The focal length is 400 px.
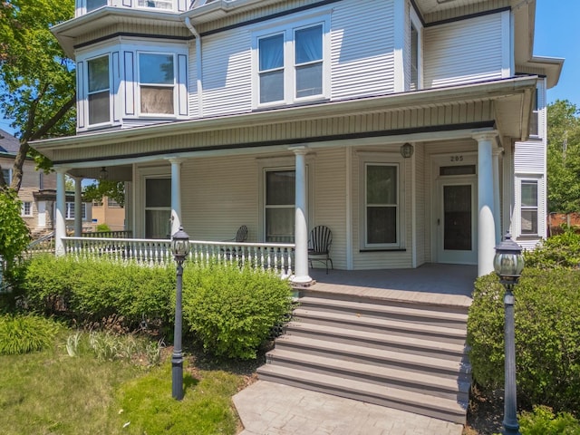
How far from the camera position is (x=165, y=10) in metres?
10.9

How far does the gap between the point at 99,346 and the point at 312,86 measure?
682 cm

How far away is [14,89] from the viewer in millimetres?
16125

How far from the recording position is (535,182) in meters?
12.1

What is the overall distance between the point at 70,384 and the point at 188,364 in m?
1.49

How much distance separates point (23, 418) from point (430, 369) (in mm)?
4657

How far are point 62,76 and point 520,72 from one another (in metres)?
15.9

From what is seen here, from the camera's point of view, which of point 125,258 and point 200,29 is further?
point 200,29

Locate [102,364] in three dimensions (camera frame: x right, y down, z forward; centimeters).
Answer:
(-270, 213, 583)

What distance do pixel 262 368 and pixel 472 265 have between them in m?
6.33

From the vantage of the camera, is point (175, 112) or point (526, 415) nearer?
point (526, 415)

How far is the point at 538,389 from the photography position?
12.3 feet

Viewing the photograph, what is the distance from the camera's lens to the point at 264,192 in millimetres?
10000

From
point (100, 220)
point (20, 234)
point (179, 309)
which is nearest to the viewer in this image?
point (179, 309)

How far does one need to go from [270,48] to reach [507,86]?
20.4 feet

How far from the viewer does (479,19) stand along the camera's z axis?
29.5 ft

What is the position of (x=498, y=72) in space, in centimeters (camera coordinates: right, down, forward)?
(454, -314, 877)

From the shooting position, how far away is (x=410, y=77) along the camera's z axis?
8898 mm

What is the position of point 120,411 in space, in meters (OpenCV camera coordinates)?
(-1.90, 2.19, 4.54)

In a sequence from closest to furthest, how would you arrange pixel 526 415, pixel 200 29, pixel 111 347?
pixel 526 415
pixel 111 347
pixel 200 29

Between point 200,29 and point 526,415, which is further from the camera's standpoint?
point 200,29

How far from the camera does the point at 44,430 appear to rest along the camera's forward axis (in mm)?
4258

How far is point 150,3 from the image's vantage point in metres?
10.9
